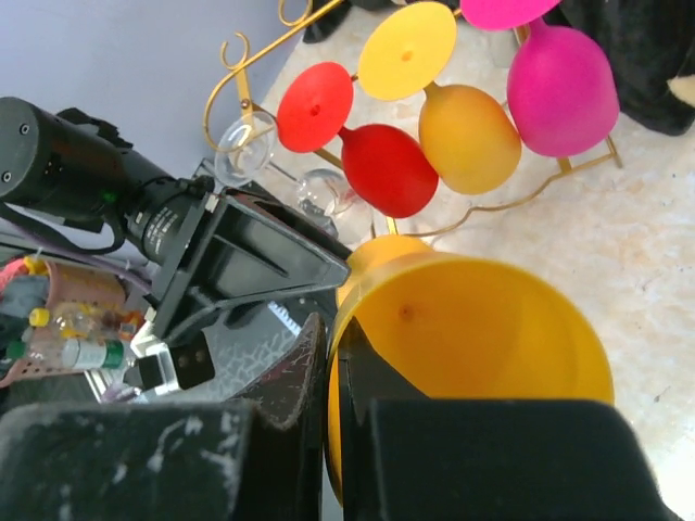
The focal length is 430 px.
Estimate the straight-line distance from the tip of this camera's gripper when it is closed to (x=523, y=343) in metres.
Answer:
0.067

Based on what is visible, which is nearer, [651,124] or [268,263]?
[268,263]

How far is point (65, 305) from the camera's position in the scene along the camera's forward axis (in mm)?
790

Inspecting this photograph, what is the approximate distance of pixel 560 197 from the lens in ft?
1.765

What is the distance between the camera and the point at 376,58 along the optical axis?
0.309 m

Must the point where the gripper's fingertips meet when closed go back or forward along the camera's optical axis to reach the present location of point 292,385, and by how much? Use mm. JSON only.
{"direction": "back", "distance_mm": 65}

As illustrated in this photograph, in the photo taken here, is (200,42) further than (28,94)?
Yes

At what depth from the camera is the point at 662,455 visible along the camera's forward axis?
436 millimetres

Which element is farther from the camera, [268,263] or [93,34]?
[93,34]

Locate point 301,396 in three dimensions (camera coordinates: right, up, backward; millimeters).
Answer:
(-8, -24, -78)

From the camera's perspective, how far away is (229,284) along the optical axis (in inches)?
9.98

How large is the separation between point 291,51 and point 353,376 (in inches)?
36.06

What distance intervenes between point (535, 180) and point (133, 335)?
0.817m

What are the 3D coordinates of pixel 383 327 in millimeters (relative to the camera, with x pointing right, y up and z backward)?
(15, -27, -179)

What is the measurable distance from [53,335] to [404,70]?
2.562 feet

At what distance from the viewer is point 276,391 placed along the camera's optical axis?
0.081m

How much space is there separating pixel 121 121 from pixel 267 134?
57.3 cm

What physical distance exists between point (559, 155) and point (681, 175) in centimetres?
21.5

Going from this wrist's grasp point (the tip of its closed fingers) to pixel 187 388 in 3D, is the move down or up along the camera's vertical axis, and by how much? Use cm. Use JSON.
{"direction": "down", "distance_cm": 6.9}

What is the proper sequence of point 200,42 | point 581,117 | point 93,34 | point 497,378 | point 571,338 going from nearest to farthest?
point 571,338 < point 497,378 < point 581,117 < point 93,34 < point 200,42

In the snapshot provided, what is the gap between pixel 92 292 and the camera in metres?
0.861

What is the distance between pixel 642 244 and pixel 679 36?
217 mm

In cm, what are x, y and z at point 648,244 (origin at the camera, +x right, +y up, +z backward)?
(34.3, 2.2, -47.9)

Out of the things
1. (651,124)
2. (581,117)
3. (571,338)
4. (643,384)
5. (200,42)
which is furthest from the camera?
(200,42)

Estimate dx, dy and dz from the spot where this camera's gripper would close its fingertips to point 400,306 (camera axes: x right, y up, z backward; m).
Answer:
(0.026, 0.002, -0.031)

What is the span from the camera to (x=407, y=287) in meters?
0.178

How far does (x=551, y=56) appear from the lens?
30.7 cm
